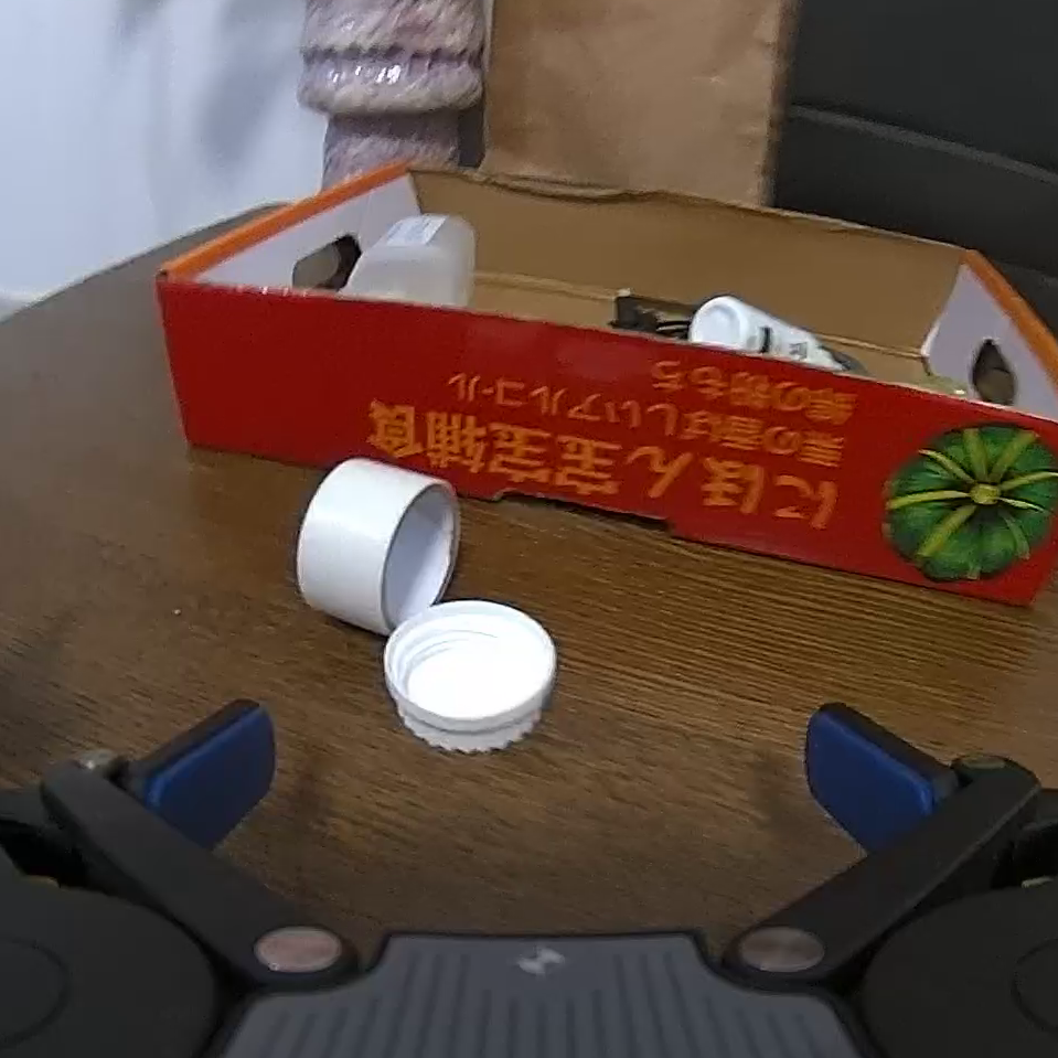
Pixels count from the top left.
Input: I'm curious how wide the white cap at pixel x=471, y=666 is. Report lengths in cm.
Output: About 4.0 centimetres.
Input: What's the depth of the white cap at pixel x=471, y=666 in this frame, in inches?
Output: About 7.7 inches.
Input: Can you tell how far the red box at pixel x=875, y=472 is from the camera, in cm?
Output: About 23.5 centimetres.
